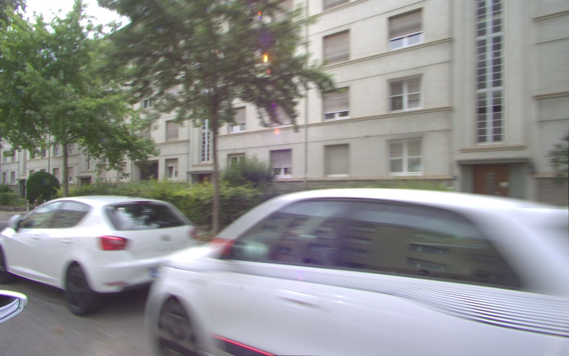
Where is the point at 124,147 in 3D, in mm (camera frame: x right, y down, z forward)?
(-8798, -1877, 15940)

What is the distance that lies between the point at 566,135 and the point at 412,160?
548 centimetres

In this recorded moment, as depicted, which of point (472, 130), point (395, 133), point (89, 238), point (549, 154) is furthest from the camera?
point (395, 133)

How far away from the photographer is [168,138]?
78.3ft

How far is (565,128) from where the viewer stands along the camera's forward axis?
36.1 feet

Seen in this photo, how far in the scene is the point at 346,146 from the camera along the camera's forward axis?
15758 mm

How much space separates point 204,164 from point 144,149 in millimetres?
5182

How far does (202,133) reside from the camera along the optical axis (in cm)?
2215

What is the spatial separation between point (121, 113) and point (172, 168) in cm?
875

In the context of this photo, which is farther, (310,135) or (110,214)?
(310,135)

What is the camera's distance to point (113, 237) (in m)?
3.58

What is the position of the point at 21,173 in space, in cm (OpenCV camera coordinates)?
(-3688, -140, 4078)

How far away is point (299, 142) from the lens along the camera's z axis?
17090 millimetres

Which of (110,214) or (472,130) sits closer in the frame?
(110,214)

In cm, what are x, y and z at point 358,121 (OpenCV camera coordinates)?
(384, -311, 1524)

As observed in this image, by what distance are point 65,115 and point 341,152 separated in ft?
43.6

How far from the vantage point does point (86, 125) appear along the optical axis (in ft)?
44.7

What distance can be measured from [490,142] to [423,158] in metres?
2.71

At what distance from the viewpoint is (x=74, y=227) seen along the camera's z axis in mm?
3884

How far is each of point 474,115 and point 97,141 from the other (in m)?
19.2

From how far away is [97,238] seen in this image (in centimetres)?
354

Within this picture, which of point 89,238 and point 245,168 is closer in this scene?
point 89,238

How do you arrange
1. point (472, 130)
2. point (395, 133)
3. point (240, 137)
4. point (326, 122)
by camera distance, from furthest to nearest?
point (240, 137)
point (326, 122)
point (395, 133)
point (472, 130)
